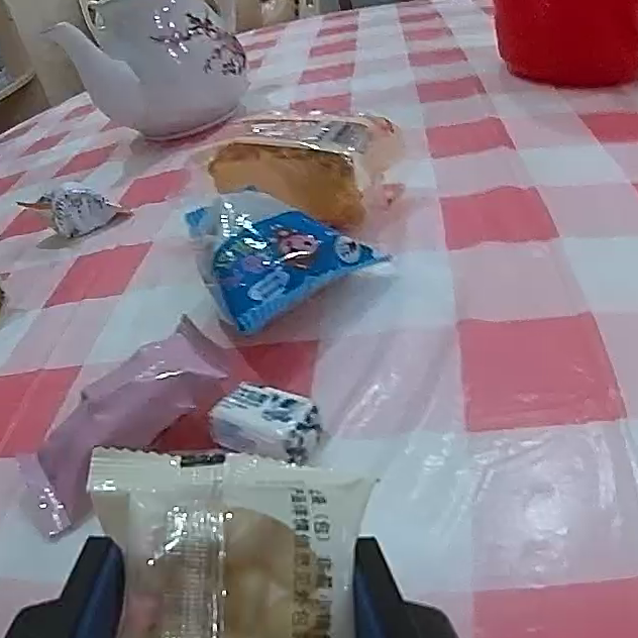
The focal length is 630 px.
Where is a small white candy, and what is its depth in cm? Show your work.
Position in the image: (270, 421)
Edge pixels: (209, 412), (322, 432)
Size in the image = sqrt((322 - 209)**2 + (432 - 412)**2) = 115 px
True size ~ 3.9 cm
Distance = focal length * true size / size in the image = 630 * 3.9 / 115 = 21.4 cm
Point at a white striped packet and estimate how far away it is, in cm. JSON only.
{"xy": [78, 209], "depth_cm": 41.2}
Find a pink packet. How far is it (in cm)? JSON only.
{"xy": [123, 414], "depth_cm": 22.2}
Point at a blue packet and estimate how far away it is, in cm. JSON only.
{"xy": [275, 257], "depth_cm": 25.1}
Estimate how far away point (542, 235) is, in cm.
26.3
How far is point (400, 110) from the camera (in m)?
0.44
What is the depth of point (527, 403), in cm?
19.5
